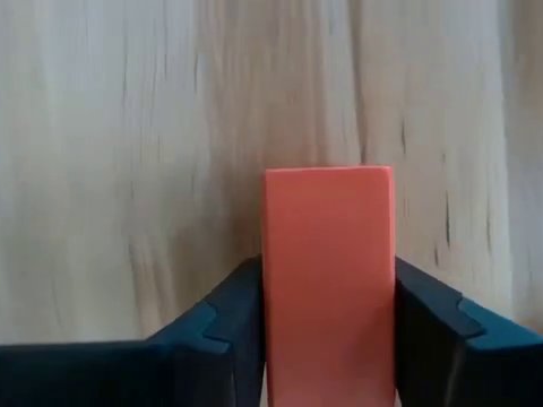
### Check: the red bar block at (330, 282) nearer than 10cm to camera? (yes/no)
Yes

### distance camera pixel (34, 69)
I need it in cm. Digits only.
9.9

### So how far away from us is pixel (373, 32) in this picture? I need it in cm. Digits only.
10.1

